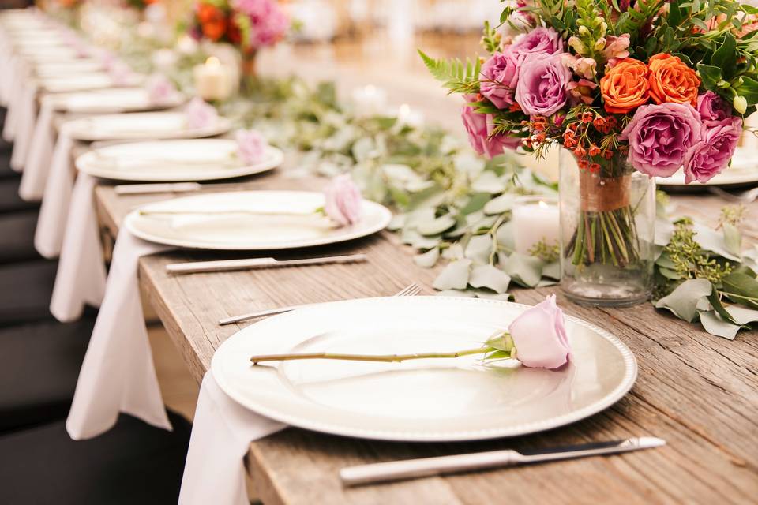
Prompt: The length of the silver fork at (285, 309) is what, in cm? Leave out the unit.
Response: 20

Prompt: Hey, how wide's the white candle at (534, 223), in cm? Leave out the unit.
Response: 5

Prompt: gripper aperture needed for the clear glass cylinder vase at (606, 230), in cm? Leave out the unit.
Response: 9

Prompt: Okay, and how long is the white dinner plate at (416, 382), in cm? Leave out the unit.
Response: 33

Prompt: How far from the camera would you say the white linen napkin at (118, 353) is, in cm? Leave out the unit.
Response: 143

